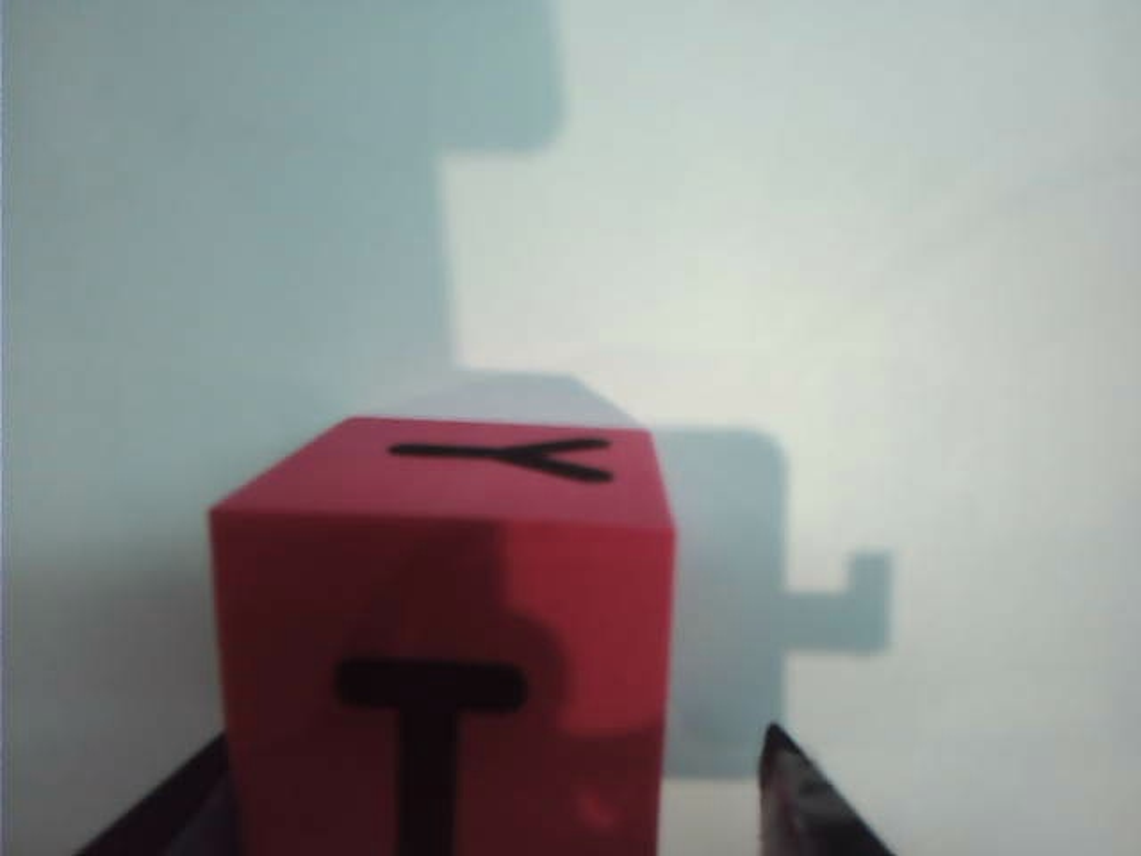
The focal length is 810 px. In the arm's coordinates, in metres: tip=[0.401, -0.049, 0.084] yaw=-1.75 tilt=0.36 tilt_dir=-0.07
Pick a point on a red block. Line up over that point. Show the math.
Red block: pixel (441, 592)
Where the gripper would land: (506, 754)
Error right in the image ≈ -0.006 m
Error up in the image ≈ 0.022 m
Image right, in the arm's axes = (cos(yaw), sin(yaw)) = (cos(-1.75), sin(-1.75)) = (-0.178, -0.984)
Image up, in the arm's axes = (-sin(yaw), cos(yaw)) = (0.984, -0.178)
Move = error right × image right + error up × image up = -0.006 × (-0.178, -0.984) + 0.022 × (0.984, -0.178) = (0.023, 0.002) m
Goal = tip + move = (0.401, -0.049) + (0.023, 0.002) = (0.424, -0.047) m
Length of the move = √(0.023² + 0.002²) = 0.023 m
Lined up before the move (within 0.02 m)? 0.023 ≥ 0.02, so no
